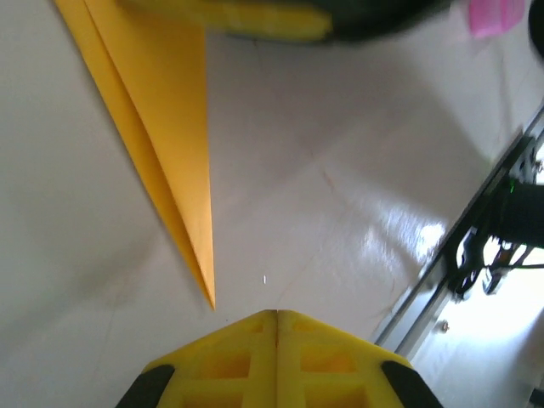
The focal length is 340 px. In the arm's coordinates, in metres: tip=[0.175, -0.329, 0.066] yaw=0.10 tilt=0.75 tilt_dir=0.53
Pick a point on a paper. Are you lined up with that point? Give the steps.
Paper: at (144, 59)
Where the gripper would land if lowered straight down: (193, 276)
Gap right in the picture ~ -0.015 m
Gap up in the picture ~ 0.080 m
Picture right, in the arm's axes = (cos(yaw), sin(yaw)) = (cos(0.10), sin(0.10)) = (0.995, 0.100)
Picture up, in the arm's axes = (-sin(yaw), cos(yaw)) = (-0.100, 0.995)
Move = gap right * picture right + gap up * picture up = -0.015 * (0.995, 0.100) + 0.080 * (-0.100, 0.995) = (-0.023, 0.078) m
New position = tip + move = (0.175, -0.329) + (-0.023, 0.078) = (0.152, -0.251) m
Distance to move = sqrt((-0.023)**2 + 0.078**2) = 0.081 m
Lined up (within 0.02 m)? 0.081 >= 0.02, so no
